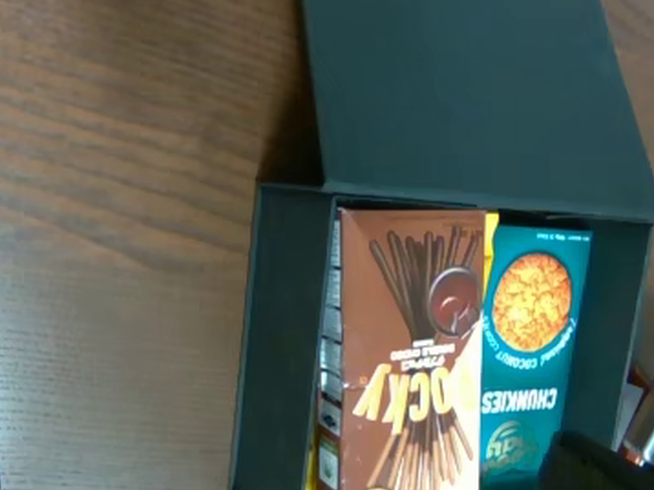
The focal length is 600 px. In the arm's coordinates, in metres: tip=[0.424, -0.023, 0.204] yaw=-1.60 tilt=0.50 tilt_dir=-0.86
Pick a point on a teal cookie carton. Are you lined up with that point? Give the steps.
Teal cookie carton: pixel (539, 255)
Where the gripper would land: (98, 264)
Error right in the image ≈ 0.235 m
Error up in the image ≈ 0.002 m
Image right, in the arm's axes = (cos(yaw), sin(yaw)) = (cos(-1.60), sin(-1.60)) = (-0.029, -1.000)
Image up, in the arm's axes = (-sin(yaw), cos(yaw)) = (1.000, -0.029)
Move = error right × image right + error up × image up = 0.235 × (-0.029, -1.000) + 0.002 × (1.000, -0.029) = (-0.005, -0.235) m
New position = tip + move = (0.424, -0.023) + (-0.005, -0.235) = (0.419, -0.258) m
Distance to move = √((-0.005)² + (-0.235)²) = 0.235 m
Lined up (within 0.02 m)? 0.235 ≥ 0.02, so no
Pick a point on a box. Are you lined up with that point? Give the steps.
Box: pixel (479, 119)
Where the gripper would land: (98, 264)
Error right in the image ≈ 0.168 m
Error up in the image ≈ 0.072 m
Image right, in the arm's axes = (cos(yaw), sin(yaw)) = (cos(-1.60), sin(-1.60)) = (-0.029, -1.000)
Image up, in the arm's axes = (-sin(yaw), cos(yaw)) = (1.000, -0.029)
Move = error right × image right + error up × image up = 0.168 × (-0.029, -1.000) + 0.072 × (1.000, -0.029) = (0.067, -0.170) m
New position = tip + move = (0.424, -0.023) + (0.067, -0.170) = (0.491, -0.193) m
Distance to move = √(0.067² + (-0.170)²) = 0.183 m
Lined up (within 0.02 m)? 0.183 ≥ 0.02, so no
